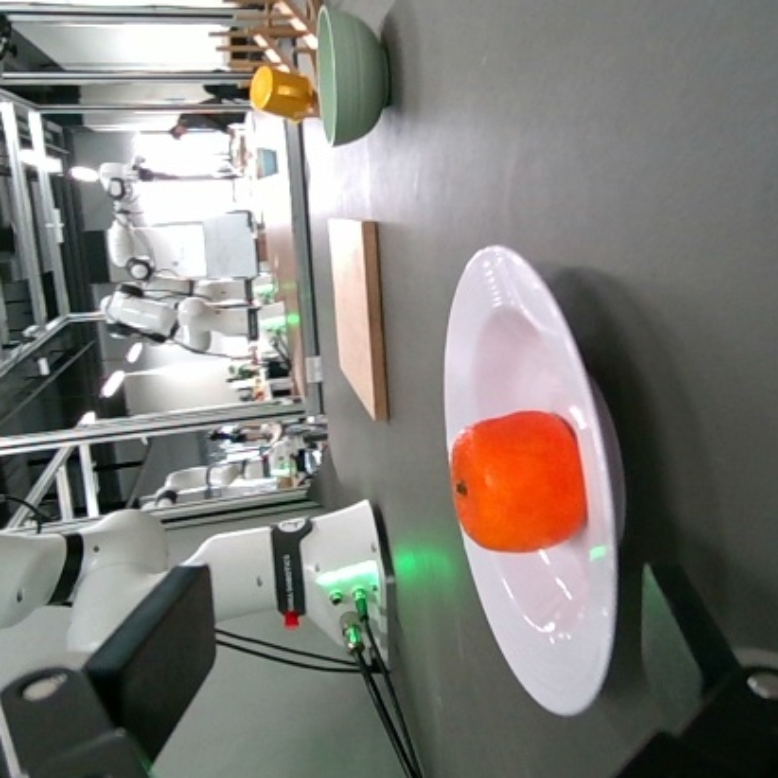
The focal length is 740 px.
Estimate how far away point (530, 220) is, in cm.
39.6
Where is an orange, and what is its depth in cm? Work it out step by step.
Position in the image: (517, 468)
Opposite edges: (506, 415), (528, 550)
Size in pixels = √((528 − 506)² + (550 − 415)²) = 137 px
Real size ≈ 6.2 cm
Depth = focal length × real size ÷ size in pixels = 740 × 6.2 ÷ 137 = 33.5 cm
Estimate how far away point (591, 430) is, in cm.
26.4
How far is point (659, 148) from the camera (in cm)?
26.9
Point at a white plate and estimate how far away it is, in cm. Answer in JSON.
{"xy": [513, 356], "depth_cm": 40.2}
